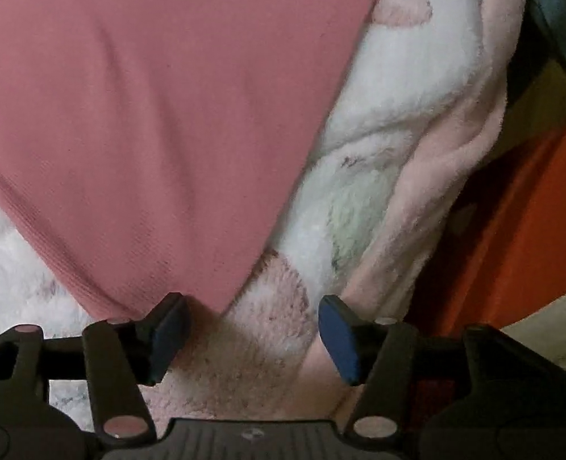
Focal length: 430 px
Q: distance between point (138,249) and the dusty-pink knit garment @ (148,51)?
My estimate is 9.5 centimetres.
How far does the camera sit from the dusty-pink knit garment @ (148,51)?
Roughly 18.0 centimetres.
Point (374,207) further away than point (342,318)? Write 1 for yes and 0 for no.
1
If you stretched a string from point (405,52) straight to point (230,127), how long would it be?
I'd say 8.8 centimetres.
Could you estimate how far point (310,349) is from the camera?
Maybe 16.1 centimetres.
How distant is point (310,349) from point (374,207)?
That's roughly 6.3 centimetres.
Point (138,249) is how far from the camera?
Estimated at 15.7 centimetres.
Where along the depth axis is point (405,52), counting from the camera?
Close to 17.6 centimetres.
